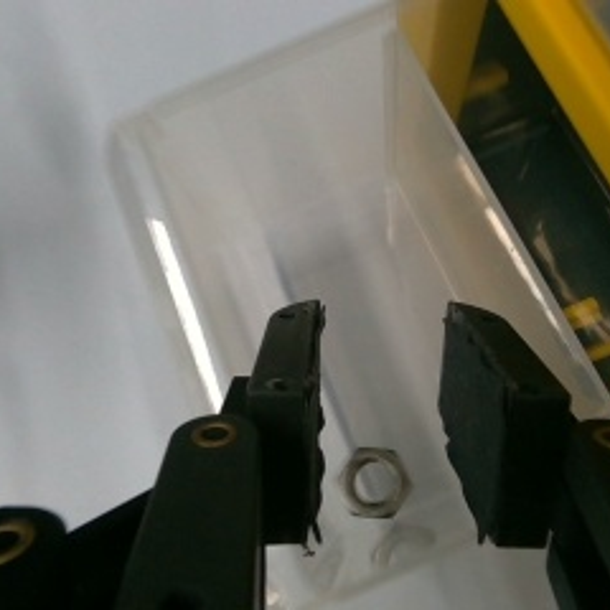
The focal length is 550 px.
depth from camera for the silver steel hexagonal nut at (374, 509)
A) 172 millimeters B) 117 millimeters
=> A
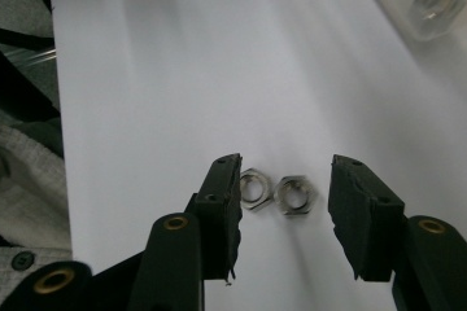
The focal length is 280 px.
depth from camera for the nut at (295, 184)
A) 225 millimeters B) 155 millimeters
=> B
